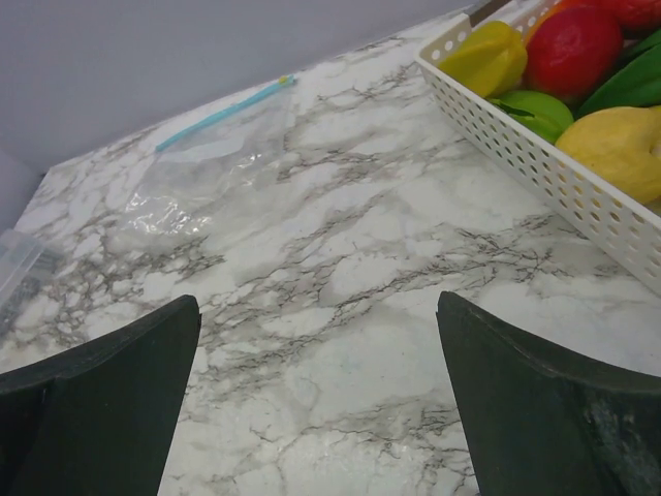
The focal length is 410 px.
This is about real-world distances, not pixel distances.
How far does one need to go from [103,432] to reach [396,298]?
28.1cm

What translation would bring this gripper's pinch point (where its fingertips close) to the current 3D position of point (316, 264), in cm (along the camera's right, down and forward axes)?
(-1.1, -0.6, 25.5)

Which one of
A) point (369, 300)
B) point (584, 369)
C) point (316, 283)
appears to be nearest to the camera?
point (584, 369)

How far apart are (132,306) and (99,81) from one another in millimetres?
422

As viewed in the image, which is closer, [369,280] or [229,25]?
[369,280]

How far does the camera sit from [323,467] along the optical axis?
300 mm

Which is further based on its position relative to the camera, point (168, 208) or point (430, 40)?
point (168, 208)

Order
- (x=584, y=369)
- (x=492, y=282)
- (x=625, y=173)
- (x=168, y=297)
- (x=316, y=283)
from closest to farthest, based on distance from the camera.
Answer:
(x=584, y=369) → (x=625, y=173) → (x=492, y=282) → (x=316, y=283) → (x=168, y=297)

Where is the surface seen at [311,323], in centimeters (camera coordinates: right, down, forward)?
(-2.0, 6.7, 37.0)

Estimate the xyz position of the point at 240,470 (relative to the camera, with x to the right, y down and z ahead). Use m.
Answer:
(-0.076, 0.179, 0.327)

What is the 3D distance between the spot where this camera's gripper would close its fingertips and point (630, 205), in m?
0.19

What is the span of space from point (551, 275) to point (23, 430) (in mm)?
320

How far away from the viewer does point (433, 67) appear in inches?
13.95

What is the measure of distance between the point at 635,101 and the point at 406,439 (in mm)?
304

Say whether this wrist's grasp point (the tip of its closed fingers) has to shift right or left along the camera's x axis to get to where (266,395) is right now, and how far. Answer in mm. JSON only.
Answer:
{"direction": "left", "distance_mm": 52}

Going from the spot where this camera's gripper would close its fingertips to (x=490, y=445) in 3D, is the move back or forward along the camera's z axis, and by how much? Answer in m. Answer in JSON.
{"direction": "back", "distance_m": 0.049}

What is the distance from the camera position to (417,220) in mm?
380

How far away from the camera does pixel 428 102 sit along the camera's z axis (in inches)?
18.01

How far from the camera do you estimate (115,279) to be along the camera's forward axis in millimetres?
537

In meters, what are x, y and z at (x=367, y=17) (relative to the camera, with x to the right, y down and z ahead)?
(0.047, -0.322, 0.555)

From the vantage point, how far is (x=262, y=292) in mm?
415

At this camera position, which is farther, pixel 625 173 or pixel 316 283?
pixel 316 283

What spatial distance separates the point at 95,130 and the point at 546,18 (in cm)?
76.5

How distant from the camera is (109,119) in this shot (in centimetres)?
74.4

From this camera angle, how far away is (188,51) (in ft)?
2.03

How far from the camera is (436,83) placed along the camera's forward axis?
36.8 cm

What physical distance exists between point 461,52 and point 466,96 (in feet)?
0.15
